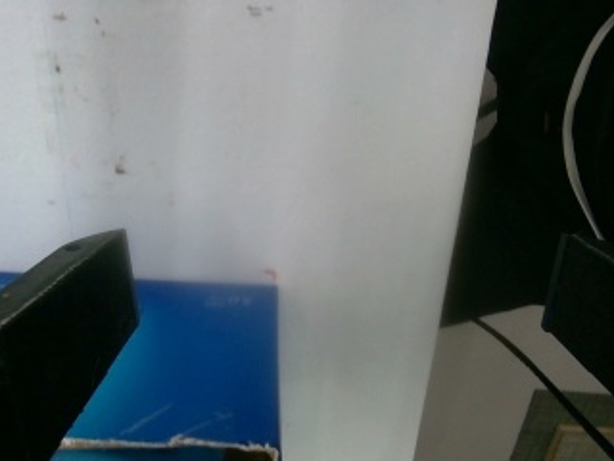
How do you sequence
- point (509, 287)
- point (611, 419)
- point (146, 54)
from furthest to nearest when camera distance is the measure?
point (611, 419) → point (509, 287) → point (146, 54)

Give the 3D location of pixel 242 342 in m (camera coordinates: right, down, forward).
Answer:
(-0.039, 0.068, 0.251)

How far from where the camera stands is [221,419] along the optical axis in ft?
0.624

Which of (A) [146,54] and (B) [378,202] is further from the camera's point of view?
(B) [378,202]

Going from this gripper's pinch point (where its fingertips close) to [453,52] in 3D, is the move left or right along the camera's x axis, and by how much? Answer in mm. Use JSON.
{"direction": "right", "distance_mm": 94}

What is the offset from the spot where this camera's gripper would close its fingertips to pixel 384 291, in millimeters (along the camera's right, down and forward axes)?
(56, 43, 230)

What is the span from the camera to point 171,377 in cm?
21.5

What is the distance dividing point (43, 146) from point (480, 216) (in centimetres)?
43.7

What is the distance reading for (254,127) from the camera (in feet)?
0.965

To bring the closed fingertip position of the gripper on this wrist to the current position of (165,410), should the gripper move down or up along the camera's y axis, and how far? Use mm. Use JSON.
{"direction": "down", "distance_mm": 78}

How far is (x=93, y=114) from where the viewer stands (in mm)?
282

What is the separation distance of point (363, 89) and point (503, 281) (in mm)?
300

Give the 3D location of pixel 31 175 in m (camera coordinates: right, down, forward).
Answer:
(-0.199, -0.039, 0.292)

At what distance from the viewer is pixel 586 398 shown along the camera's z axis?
1.275 m

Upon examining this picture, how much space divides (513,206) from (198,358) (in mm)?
392

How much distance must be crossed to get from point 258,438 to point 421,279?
204mm

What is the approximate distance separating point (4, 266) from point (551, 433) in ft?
5.124

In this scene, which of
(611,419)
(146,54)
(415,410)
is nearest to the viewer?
(146,54)

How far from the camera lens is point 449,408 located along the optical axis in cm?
126.8

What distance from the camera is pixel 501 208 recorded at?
47.7 centimetres

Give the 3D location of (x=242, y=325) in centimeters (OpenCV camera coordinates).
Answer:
(-4.2, 6.2, 27.1)

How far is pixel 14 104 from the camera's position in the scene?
0.276 metres

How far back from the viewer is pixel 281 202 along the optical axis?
31.3 cm

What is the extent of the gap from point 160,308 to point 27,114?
6.38 inches

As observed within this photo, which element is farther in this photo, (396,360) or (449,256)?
(396,360)

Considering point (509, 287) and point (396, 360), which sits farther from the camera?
point (509, 287)

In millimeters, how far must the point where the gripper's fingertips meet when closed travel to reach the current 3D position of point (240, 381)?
135
